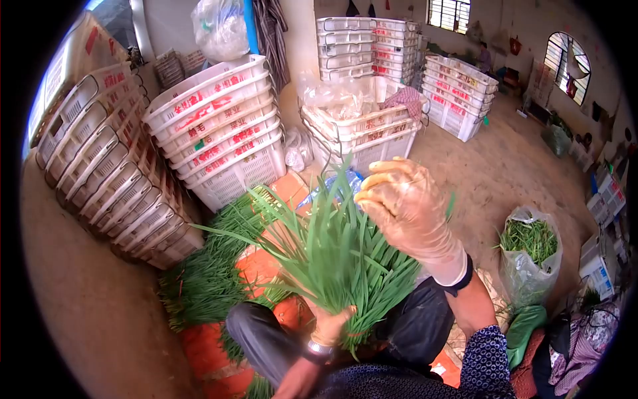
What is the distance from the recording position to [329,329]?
0.373m

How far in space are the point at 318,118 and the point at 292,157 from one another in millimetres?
337

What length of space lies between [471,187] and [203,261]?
1.808 meters

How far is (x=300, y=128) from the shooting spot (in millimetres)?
1307

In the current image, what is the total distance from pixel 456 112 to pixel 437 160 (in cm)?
51.3

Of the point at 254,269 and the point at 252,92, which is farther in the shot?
the point at 254,269

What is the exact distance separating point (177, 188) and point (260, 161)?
0.512m

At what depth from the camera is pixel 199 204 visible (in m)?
1.004

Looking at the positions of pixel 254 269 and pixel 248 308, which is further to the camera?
pixel 254 269

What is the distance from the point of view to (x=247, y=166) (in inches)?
43.03

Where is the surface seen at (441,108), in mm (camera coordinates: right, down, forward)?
(1016, -852, 1570)

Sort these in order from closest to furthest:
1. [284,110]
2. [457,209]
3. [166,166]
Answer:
[166,166], [457,209], [284,110]

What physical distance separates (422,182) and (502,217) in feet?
4.912

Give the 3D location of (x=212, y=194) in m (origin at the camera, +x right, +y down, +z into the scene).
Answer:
(-0.682, -0.029, 1.024)

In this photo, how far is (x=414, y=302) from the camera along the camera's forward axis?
1.670 ft

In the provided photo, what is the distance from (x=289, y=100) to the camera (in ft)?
4.016

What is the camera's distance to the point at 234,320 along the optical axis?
43.3 centimetres

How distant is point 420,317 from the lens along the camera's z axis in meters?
0.463

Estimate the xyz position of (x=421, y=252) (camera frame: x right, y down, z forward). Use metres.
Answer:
(0.108, 0.064, 0.226)

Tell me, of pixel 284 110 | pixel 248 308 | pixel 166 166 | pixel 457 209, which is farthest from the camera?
pixel 284 110

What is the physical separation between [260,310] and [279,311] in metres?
0.399

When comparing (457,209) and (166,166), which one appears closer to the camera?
(166,166)

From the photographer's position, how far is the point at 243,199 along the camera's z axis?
114.5 cm
